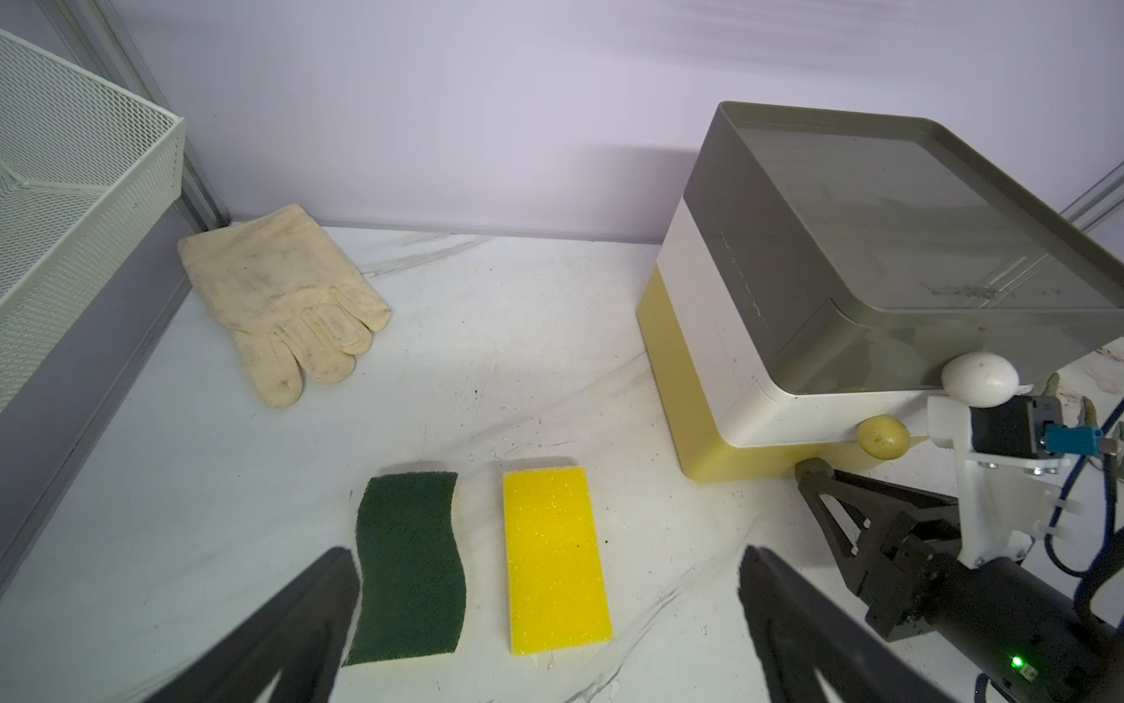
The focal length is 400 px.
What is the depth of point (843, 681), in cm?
6.4
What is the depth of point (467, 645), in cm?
27.0
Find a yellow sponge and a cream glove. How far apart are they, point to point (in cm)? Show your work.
Yellow sponge: pixel (556, 582), depth ≈ 28.0 cm
Cream glove: pixel (278, 284), depth ≈ 41.5 cm
Offset across the image ≈ 36.2 cm
Depth offset = 41.5 - 28.0 = 13.5 cm
Distance = sqrt(offset across the image^2 + depth offset^2) = sqrt(36.2^2 + 13.5^2) = 38.6 cm
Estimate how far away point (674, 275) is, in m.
0.366
